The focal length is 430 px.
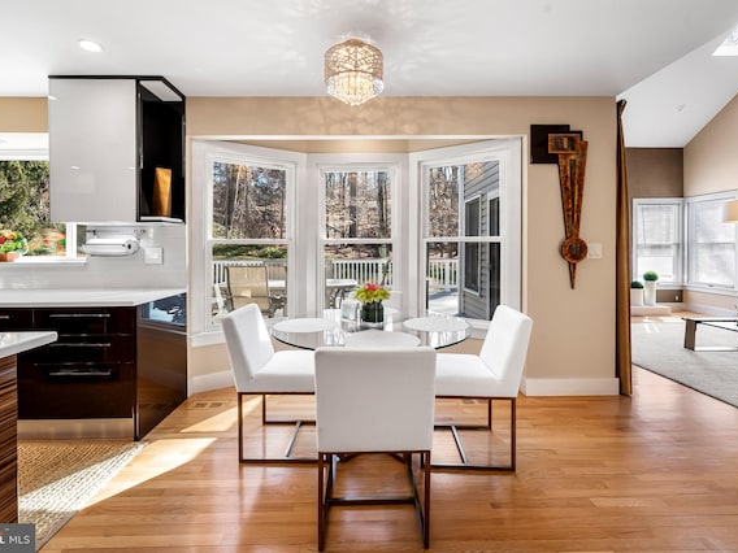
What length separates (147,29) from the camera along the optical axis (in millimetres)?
2409

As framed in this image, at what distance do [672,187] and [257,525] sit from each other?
9569mm

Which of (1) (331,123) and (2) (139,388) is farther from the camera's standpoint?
(1) (331,123)

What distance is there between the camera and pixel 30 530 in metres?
1.44

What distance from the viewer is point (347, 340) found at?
211 centimetres

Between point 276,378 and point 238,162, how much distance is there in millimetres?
2215

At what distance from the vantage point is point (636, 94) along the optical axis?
270 inches

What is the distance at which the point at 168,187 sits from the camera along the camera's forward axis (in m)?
3.22

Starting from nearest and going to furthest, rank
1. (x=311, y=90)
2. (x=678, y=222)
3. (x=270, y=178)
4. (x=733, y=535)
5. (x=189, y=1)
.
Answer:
(x=733, y=535) < (x=189, y=1) < (x=311, y=90) < (x=270, y=178) < (x=678, y=222)

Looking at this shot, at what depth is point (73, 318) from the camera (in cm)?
255

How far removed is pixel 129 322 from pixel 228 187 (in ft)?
5.27

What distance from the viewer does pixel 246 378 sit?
2.35 m

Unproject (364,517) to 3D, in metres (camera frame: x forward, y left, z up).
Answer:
(1.91, 0.02, -1.08)

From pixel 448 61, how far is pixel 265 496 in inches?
109

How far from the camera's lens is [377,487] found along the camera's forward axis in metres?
2.16

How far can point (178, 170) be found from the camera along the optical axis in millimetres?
3408

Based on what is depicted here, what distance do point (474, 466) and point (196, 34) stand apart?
2898 mm

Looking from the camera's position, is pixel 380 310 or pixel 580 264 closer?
pixel 380 310

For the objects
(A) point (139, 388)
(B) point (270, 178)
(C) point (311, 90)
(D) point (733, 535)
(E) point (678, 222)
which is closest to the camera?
(D) point (733, 535)

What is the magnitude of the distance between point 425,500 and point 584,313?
242 centimetres

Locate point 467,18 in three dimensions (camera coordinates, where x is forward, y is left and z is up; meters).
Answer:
(2.32, -0.53, 1.39)

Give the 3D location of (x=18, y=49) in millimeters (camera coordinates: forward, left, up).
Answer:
(2632, 2181, 1411)

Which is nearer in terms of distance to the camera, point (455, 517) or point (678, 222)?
point (455, 517)
